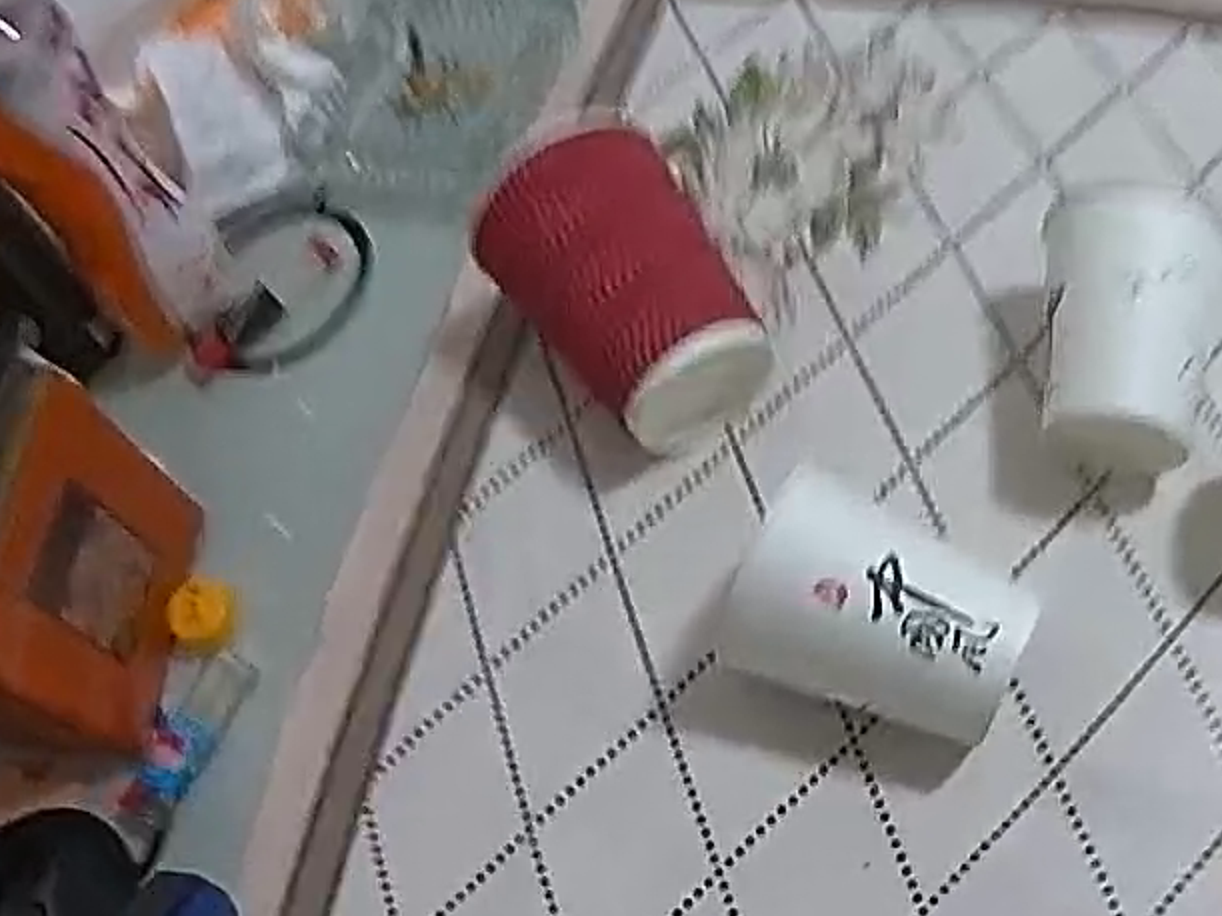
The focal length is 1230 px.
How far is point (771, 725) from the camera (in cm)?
41.5
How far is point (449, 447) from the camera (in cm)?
48.9
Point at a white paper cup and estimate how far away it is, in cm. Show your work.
Pixel: (857, 605)
Edge pixels: (748, 555), (1006, 684)
Apparent span = sqrt((1006 - 748)**2 + (684 - 555)**2) = 288 px
True span ~ 8.6 cm
Distance = focal length * true span / apparent span = 1230 * 8.6 / 288 = 36.7 cm
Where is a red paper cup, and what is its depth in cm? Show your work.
Pixel: (591, 235)
Edge pixels: (524, 153), (740, 411)
Apparent span = sqrt((740 - 524)**2 + (411 - 153)**2) = 336 px
True span ~ 12.6 cm
Distance = focal length * true span / apparent span = 1230 * 12.6 / 336 = 46.1 cm
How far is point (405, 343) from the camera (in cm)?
52.5
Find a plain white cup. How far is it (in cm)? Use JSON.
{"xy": [1135, 263], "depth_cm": 40.5}
